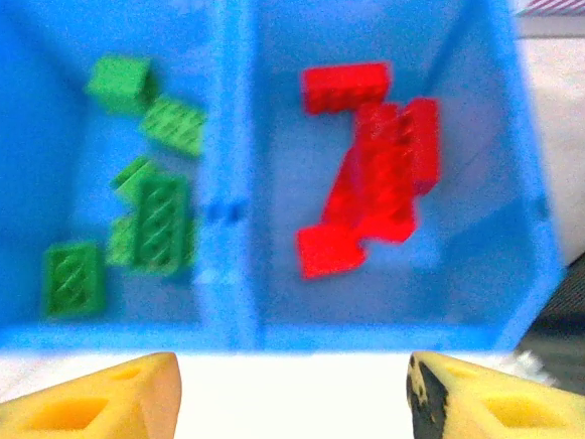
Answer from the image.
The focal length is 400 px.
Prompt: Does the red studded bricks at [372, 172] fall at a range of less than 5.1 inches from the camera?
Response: nope

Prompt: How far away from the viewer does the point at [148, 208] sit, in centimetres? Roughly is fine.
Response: Roughly 26 centimetres.

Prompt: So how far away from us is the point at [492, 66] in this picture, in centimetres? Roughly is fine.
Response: It's roughly 22 centimetres from the lens.

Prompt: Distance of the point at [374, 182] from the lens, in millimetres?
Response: The camera is 232 millimetres from the point at [374, 182].

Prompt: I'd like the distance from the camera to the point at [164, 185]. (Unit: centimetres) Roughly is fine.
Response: That's 27 centimetres.

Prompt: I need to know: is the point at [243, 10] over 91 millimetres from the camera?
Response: yep

